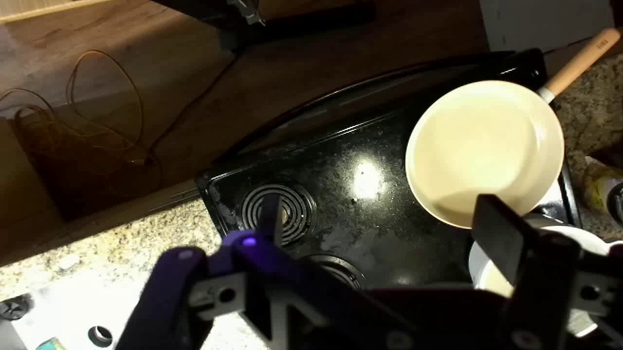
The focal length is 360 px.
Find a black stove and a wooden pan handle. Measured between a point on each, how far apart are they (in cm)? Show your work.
Black stove: pixel (360, 227), depth ≈ 79.0 cm
Wooden pan handle: pixel (606, 38), depth ≈ 60.7 cm
Gap in the image plane ≈ 52.6 cm
Depth gap = 79.0 - 60.7 = 18.3 cm
Distance = sqrt(gap in the image plane^2 + depth gap^2) = sqrt(52.6^2 + 18.3^2) = 55.7 cm
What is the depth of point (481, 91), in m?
0.661
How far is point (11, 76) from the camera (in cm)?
165.6
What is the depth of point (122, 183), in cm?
174.0
